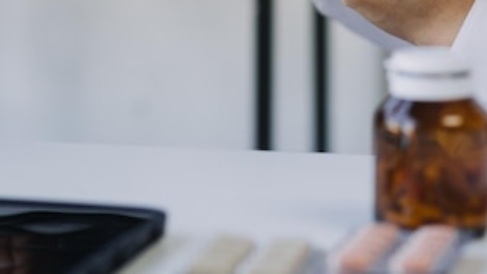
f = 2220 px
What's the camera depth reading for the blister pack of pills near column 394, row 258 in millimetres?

around 965 mm

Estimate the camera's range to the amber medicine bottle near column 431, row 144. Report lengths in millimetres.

around 1010 mm

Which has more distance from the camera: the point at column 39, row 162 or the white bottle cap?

the point at column 39, row 162

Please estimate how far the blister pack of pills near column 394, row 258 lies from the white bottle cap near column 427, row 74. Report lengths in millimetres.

around 87 mm

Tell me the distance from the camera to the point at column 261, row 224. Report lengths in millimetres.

around 1056 mm

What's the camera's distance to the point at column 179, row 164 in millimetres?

around 1175 mm

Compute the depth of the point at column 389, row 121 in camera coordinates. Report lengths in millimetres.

around 1015 mm

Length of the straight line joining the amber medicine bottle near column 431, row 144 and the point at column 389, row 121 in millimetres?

around 22 mm

